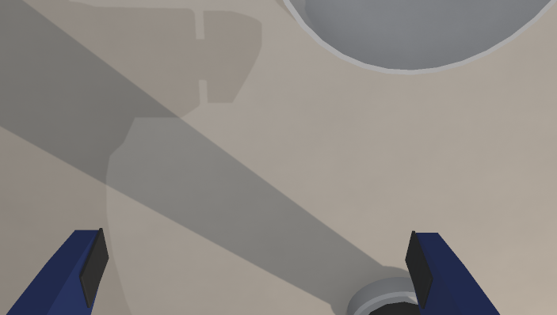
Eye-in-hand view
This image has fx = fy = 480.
[request] Is pixel (286, 170) nearer the camera than pixel (215, 60) is? (Y/N)
[reply] N.
[request] Give me the depth of pixel (247, 314).
[reply] 49.2 centimeters.
[request] What distance separates pixel (227, 142) from the camera?
[reply] 37.4 centimeters.
[request] Tell me: pixel (272, 124) or pixel (547, 236), which is nearer the camera?
[reply] Pixel (272, 124).
[request] Measure how far pixel (215, 60) and pixel (378, 272) are from each other.
[reply] 26.0 centimeters.
[request] Tell me how far into the scene pixel (378, 272) sits, measured from the camera.
[reply] 46.6 centimeters.
[request] How far are pixel (547, 236) and pixel (272, 124) from each other?
[reply] 28.3 centimeters.
